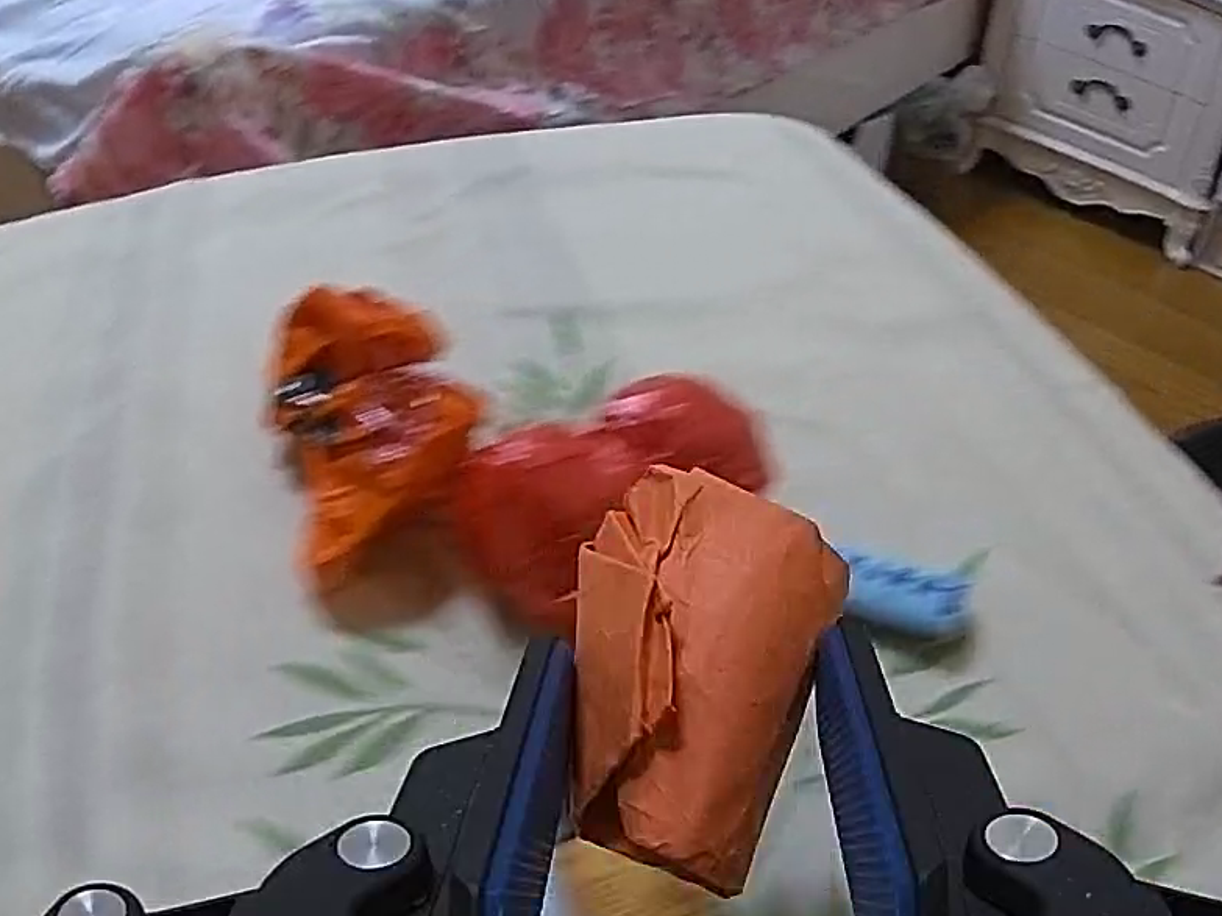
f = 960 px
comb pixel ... not visible
